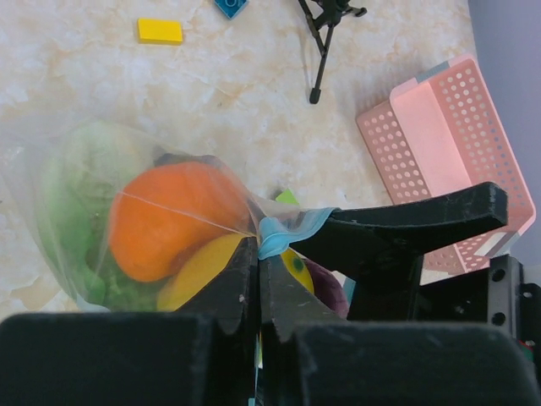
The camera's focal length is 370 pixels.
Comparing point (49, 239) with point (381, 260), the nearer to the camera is point (381, 260).
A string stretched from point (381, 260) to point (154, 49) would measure 375 mm.
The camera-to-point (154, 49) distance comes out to 431 mm.
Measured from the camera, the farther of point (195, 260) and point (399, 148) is point (399, 148).
